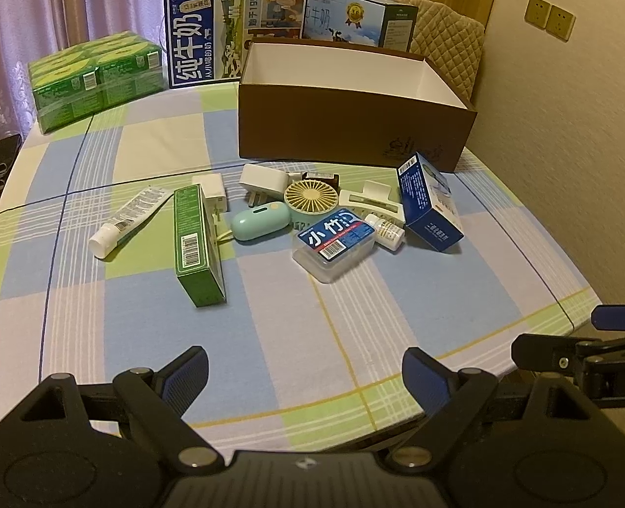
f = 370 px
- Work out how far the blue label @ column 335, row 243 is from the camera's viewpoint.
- 377 mm, roughly.
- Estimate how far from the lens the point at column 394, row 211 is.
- The point at column 394, row 211 sits about 444 mm away.
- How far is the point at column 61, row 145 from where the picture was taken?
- Looks like 505 mm.
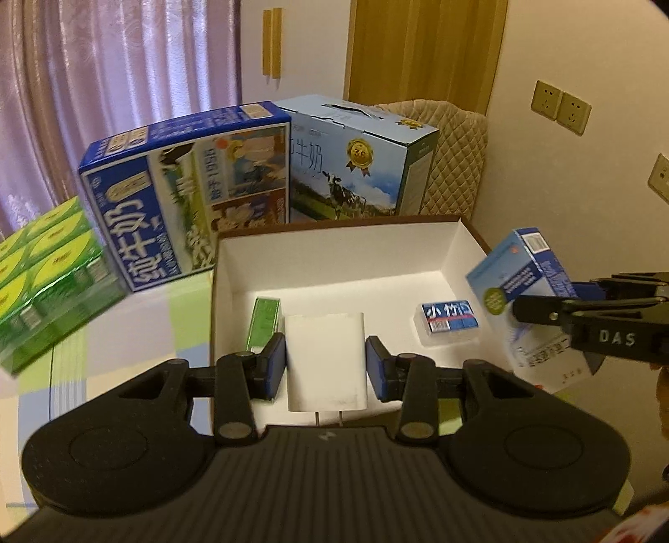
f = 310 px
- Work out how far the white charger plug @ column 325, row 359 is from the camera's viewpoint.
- 139 mm, roughly.
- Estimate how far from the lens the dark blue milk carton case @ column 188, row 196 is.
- The dark blue milk carton case @ column 188, row 196 sits about 374 mm away.
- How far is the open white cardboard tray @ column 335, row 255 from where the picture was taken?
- Looks like 427 mm.
